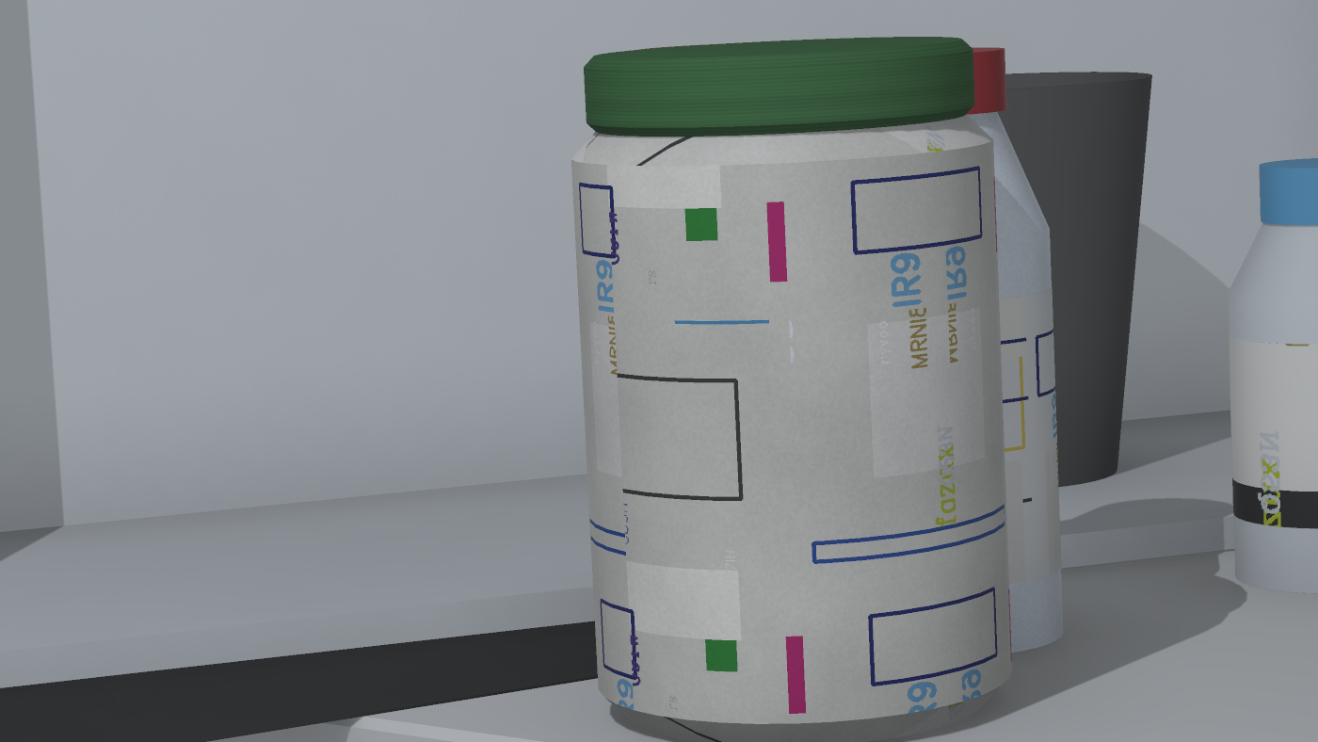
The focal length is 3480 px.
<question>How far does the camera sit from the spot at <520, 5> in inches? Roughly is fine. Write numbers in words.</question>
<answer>thirty-seven inches</answer>
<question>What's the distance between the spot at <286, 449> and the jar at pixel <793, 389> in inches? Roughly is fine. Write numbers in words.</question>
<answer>twelve inches</answer>
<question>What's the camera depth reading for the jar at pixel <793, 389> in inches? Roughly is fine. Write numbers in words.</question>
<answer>twenty-six inches</answer>
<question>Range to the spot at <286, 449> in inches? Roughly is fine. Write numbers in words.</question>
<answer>thirty-seven inches</answer>
